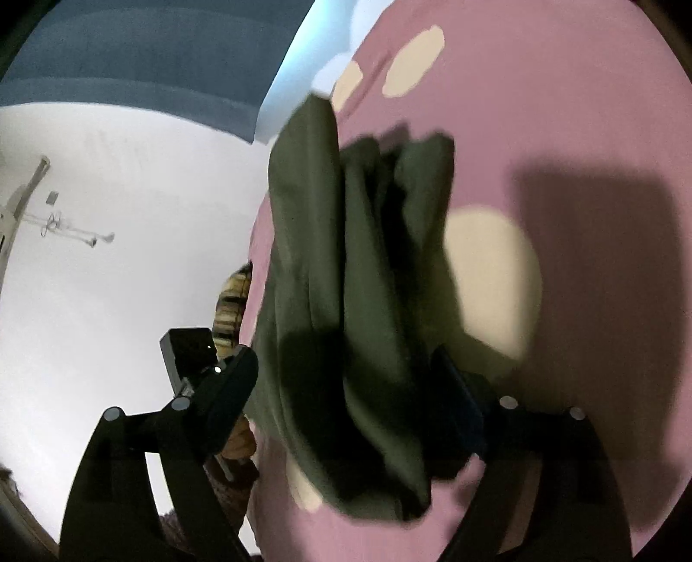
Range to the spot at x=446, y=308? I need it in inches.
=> I'd say 5.0 in.
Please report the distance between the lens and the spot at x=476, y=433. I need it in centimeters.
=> I'd say 6.5 cm.
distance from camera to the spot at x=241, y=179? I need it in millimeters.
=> I'd say 1020 mm.
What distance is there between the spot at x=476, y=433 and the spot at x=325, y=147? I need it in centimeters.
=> Looks like 15.9 cm.
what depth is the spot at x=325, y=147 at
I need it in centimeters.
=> 14.6 cm or so.
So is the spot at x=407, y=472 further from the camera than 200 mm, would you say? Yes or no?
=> No
